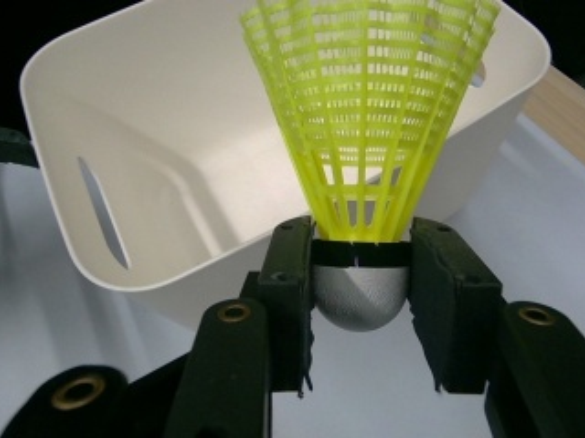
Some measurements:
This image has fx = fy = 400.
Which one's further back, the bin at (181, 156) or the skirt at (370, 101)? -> The bin.
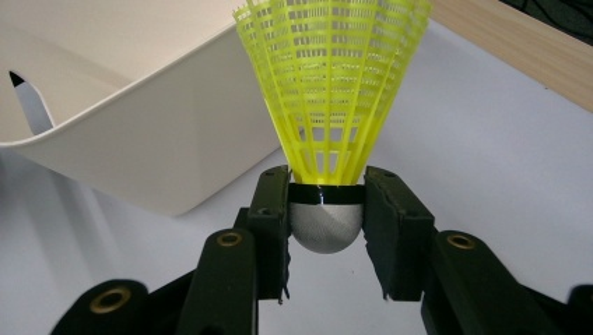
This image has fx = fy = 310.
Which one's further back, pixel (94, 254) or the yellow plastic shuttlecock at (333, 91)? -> Pixel (94, 254).
